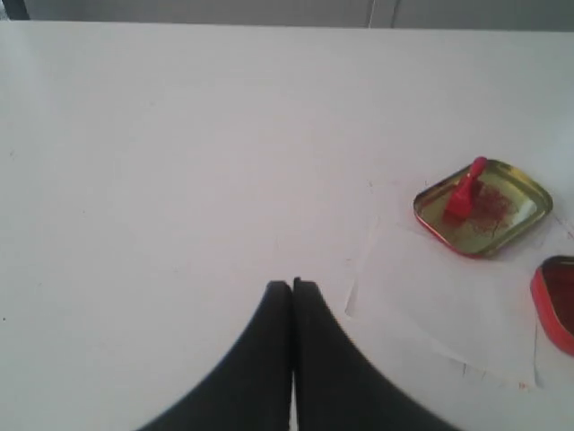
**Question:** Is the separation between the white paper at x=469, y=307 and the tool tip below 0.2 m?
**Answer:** no

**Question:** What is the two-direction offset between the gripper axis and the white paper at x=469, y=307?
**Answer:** right 0.144 m, then down 0.135 m

